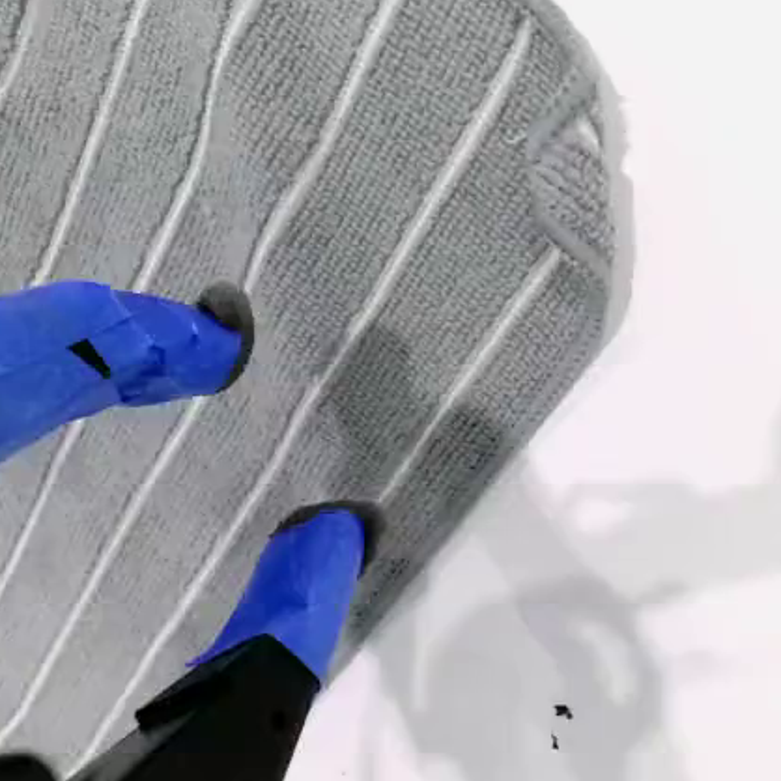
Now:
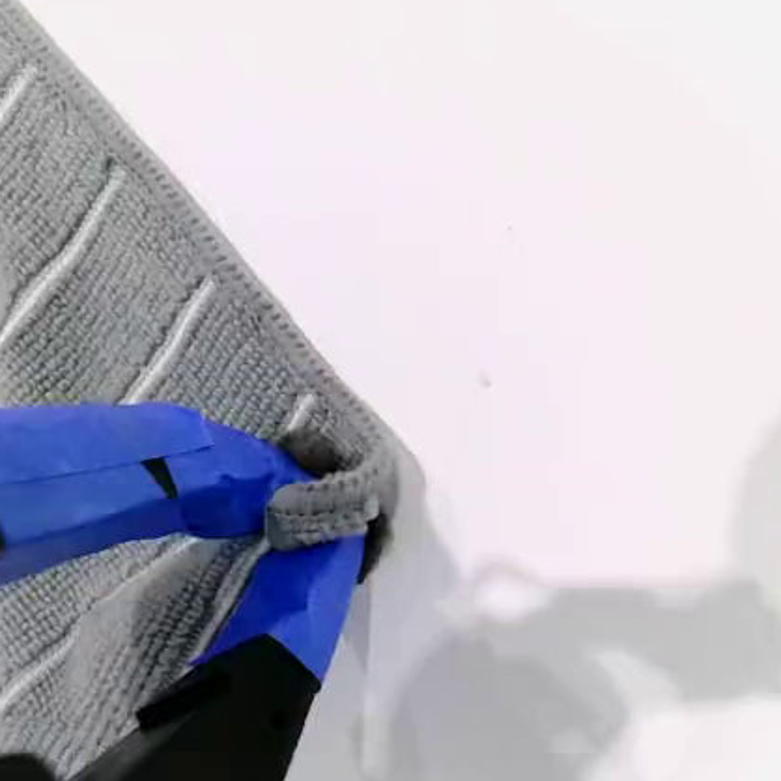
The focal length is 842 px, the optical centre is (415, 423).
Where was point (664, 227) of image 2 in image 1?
out of view
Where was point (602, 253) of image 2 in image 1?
out of view
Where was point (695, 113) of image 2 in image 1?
out of view
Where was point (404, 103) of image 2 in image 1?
out of view
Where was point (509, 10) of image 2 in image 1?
out of view
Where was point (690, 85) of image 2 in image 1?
out of view
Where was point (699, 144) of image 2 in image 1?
out of view
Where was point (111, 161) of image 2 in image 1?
out of view
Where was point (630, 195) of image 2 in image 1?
out of view
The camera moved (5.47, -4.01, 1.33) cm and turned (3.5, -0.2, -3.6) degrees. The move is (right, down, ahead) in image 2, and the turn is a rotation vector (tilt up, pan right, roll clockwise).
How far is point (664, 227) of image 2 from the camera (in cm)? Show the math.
Same point in image 1: out of view, so can't triangulate
Estimated depth: about 12.1 cm
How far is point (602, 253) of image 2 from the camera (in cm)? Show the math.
Same point in image 1: out of view, so can't triangulate
Estimated depth: about 12.5 cm
